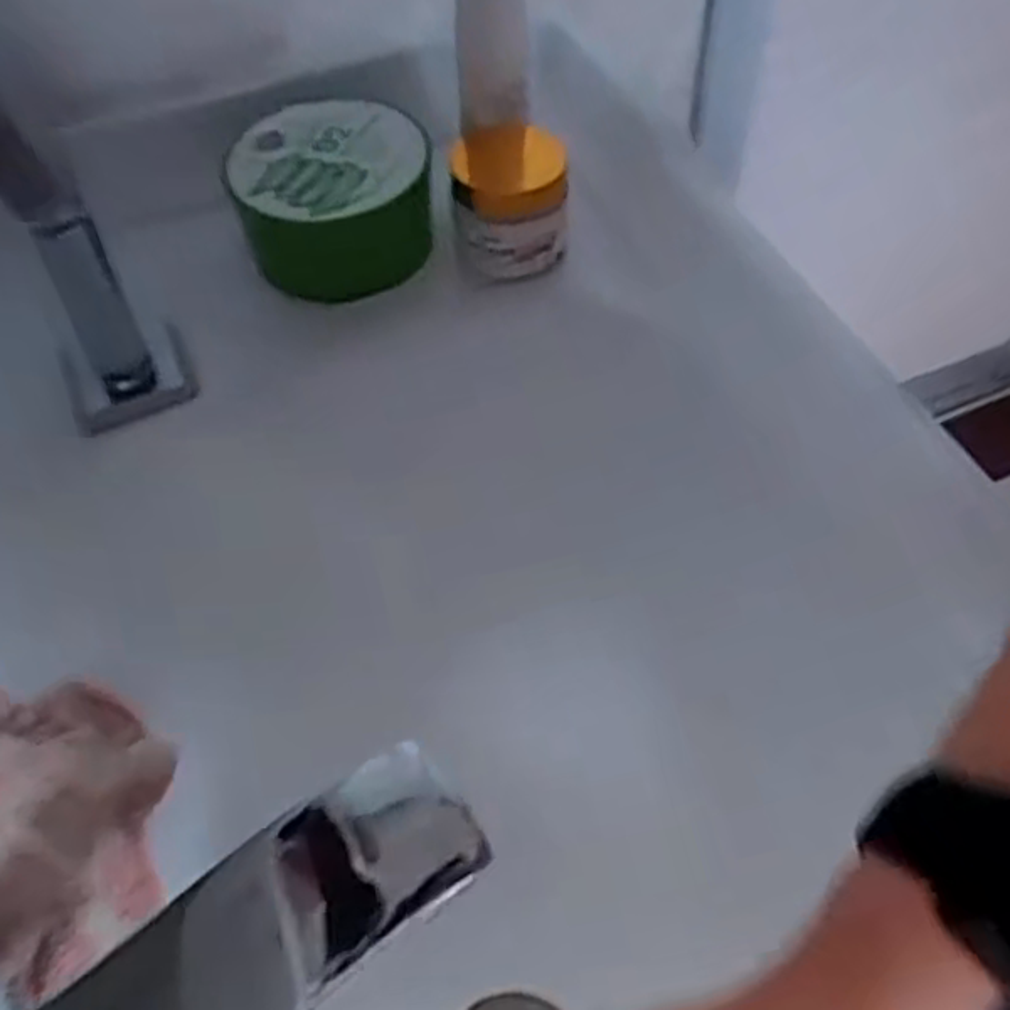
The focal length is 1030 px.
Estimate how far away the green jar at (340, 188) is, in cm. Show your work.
Opposite edges: (222, 179), (430, 179)
Physical size ≈ 11.1 cm
Apparent size = 430 - 222 = 208 px
Depth = focal length × physical size / apparent size = 1030 × 11.1 / 208 = 55.0 cm
